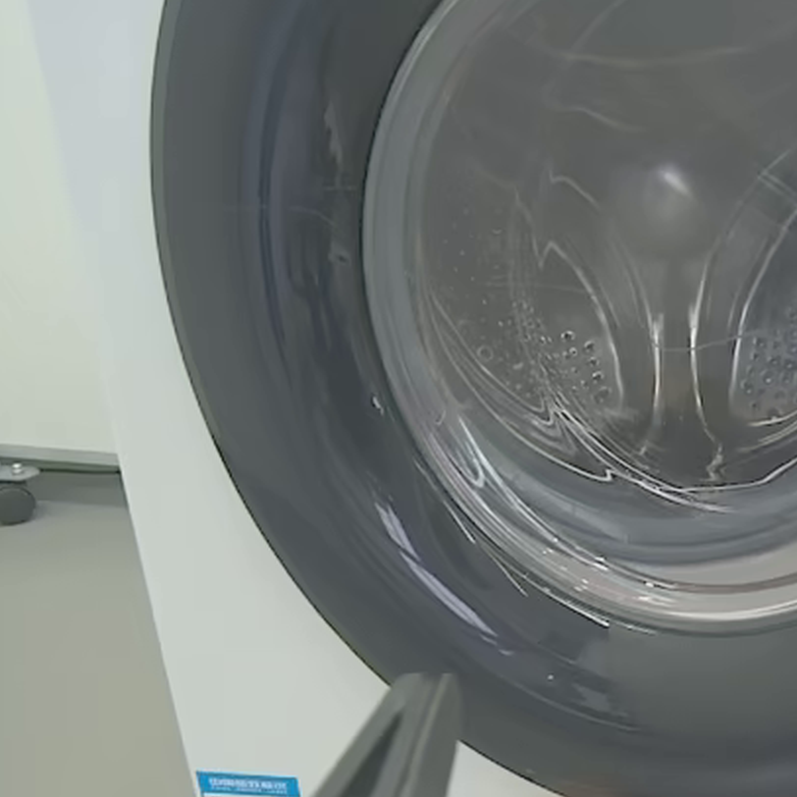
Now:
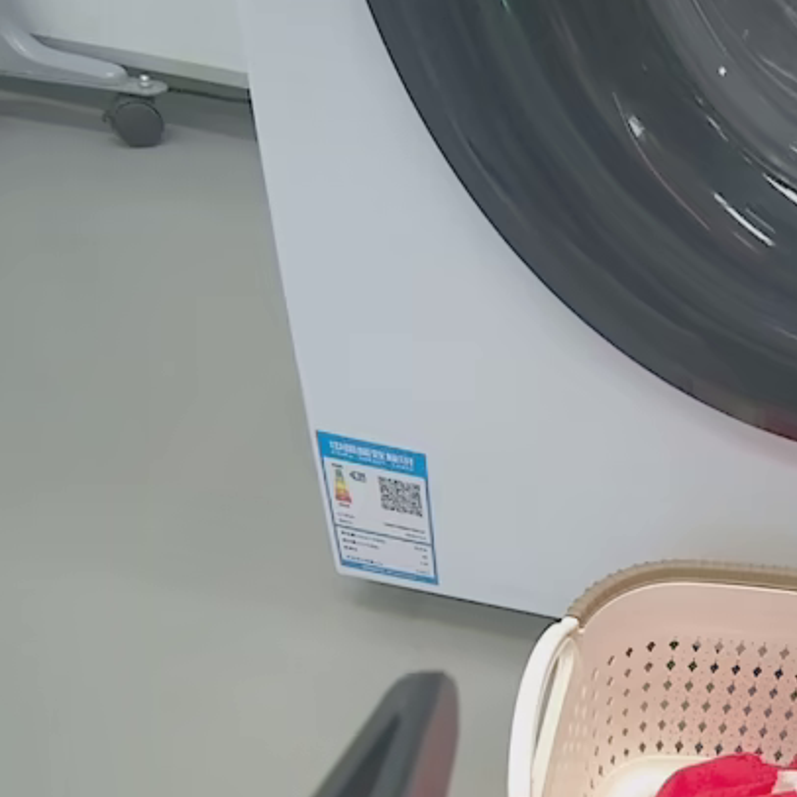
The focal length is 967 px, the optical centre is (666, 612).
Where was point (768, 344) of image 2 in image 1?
[568, 654]
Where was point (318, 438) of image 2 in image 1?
[198, 777]
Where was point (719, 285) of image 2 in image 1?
[522, 615]
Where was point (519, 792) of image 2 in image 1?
out of view
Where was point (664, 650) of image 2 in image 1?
out of view
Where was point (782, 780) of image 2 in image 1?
out of view
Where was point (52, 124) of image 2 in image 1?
out of view
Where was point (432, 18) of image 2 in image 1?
[276, 454]
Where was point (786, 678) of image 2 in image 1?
out of view
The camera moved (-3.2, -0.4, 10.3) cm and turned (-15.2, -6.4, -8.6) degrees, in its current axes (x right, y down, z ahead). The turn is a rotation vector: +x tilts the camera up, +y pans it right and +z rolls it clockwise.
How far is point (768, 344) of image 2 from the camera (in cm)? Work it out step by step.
Same point in image 1: (568, 654)
Lens distortion: small
Without the rotation = (568, 654) rotated by (15.2, 6.4, 8.6) degrees = (690, 388)
Disparity in x = 690 - 768 = -78 px
Pixels from centre = 690 - 666 = 24 px
Depth = (focal length * move right - pixels from centre * move ahead) / disparity = (967 * (-3.2) - 24 * 10.3) / (-78) = (-3094.4 - 247.2) / (-78) = -3341.6 / (-78) = 42.8 cm
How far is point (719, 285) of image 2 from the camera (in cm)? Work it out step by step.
Same point in image 1: (522, 615)
Lens distortion: small
Without the rotation = (522, 615) rotated by (15.2, 6.4, 8.6) degrees = (649, 340)
Disparity in x = 649 - 719 = -70 px
Pixels from centre = 649 - 666 = -17 px
Depth = (focal length * move right - pixels from centre * move ahead) / disparity = (967 * (-3.2) - (-17) * 10.3) / (-70) = (-3094.4 - (-175.1)) / (-70) = -2919.3 / (-70) = 41.7 cm
